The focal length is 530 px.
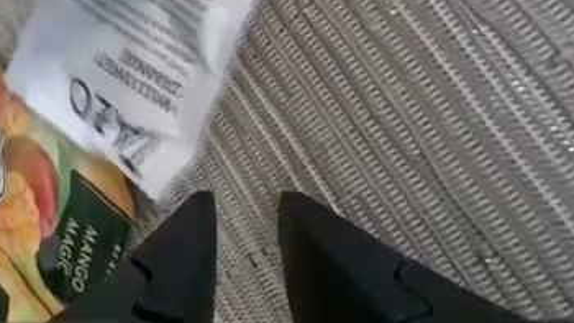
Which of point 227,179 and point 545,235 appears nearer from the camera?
point 545,235

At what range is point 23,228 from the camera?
0.511 ft

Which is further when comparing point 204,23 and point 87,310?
point 204,23

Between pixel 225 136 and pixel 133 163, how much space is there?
2.9cm

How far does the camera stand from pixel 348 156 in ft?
0.34

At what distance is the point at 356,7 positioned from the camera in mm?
99

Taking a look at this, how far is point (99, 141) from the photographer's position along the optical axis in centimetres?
13.5

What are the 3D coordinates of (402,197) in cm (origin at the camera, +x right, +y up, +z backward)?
(2.0, -0.6, -10.2)

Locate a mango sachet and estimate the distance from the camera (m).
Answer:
(27, 218), 0.154 m

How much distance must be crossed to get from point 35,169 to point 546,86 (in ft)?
0.42

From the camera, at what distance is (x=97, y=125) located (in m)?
0.14

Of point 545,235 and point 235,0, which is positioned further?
point 235,0

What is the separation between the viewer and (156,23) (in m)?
0.12

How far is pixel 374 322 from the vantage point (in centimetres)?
6.8

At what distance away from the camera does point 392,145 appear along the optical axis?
101mm

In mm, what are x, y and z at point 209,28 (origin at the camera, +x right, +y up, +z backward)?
(-17, 29, -115)

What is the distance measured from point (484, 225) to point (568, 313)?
0.02m
